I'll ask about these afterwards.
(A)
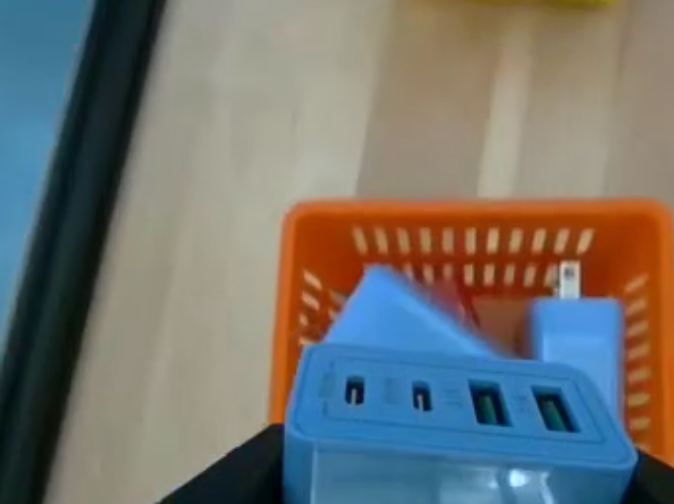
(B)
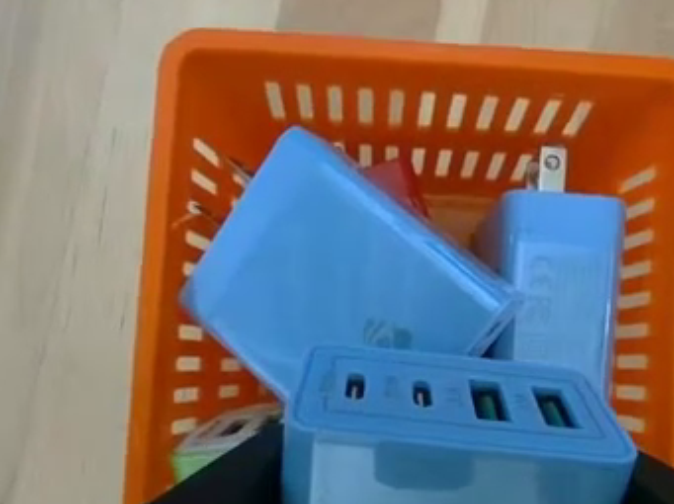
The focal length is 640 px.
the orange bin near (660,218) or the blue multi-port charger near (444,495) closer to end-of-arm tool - the blue multi-port charger
